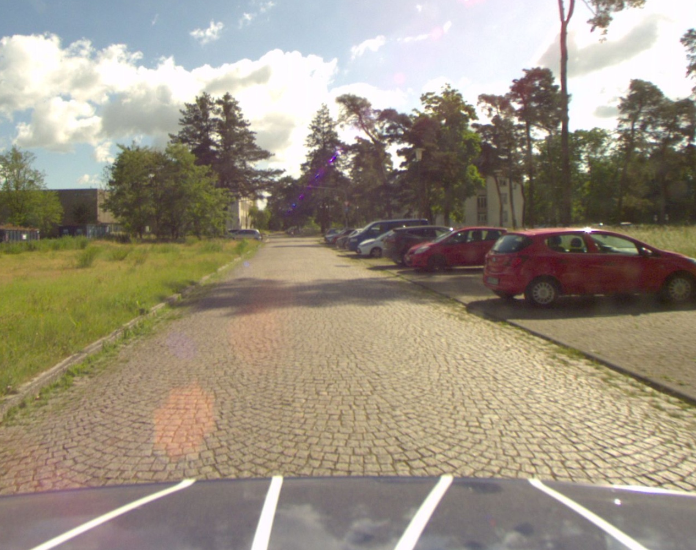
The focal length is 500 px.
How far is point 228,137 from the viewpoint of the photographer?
6438 cm

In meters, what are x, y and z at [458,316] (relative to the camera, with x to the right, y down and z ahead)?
(2.11, 0.78, 10.63)

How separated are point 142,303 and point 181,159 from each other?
39.5 m

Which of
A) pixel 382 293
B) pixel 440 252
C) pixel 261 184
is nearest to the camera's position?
pixel 382 293

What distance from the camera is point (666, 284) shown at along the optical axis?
10138 mm

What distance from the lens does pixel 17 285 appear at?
13.2 metres

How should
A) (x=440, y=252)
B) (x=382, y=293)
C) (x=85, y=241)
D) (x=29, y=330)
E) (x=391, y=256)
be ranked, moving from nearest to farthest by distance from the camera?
(x=29, y=330)
(x=382, y=293)
(x=440, y=252)
(x=391, y=256)
(x=85, y=241)

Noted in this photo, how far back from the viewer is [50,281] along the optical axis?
1446 cm

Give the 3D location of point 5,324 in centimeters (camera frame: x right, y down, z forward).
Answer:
(-578, 85, 781)

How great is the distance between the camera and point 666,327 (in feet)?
30.4

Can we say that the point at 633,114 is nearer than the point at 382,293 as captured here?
No

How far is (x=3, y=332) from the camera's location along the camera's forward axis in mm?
6881

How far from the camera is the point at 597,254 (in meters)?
10.0

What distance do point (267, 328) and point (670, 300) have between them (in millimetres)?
7404

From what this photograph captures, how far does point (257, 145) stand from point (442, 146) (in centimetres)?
2554

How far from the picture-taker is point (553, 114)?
51.6m

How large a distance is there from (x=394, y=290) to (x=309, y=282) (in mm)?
3003

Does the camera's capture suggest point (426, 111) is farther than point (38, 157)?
No

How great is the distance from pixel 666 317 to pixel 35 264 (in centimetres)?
2268

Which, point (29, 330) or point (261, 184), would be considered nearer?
point (29, 330)

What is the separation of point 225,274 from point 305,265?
20.3 ft

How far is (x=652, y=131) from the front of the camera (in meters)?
74.5

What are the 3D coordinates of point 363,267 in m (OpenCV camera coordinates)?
(0.54, -0.42, 23.58)
